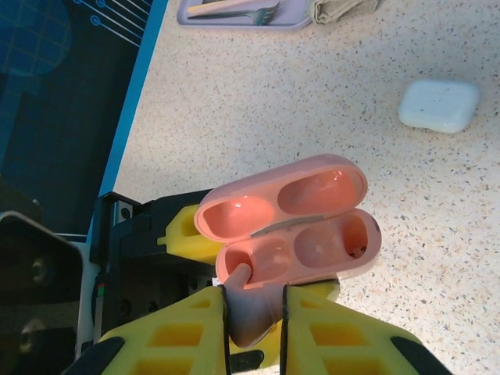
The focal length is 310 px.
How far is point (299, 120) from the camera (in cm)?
37.1
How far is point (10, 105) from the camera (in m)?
0.521
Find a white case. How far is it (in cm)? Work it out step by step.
Location: (439, 104)
Opposite edges: (434, 130), (442, 80)
Apparent size = √((442 − 434)² + (130 − 80)²) = 51 px
Actual size ≈ 4.4 cm
Depth = focal length × actual size ÷ apparent size = 310 × 4.4 ÷ 51 = 26.7 cm
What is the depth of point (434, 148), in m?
0.278
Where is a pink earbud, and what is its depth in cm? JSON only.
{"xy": [251, 309], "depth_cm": 8.3}
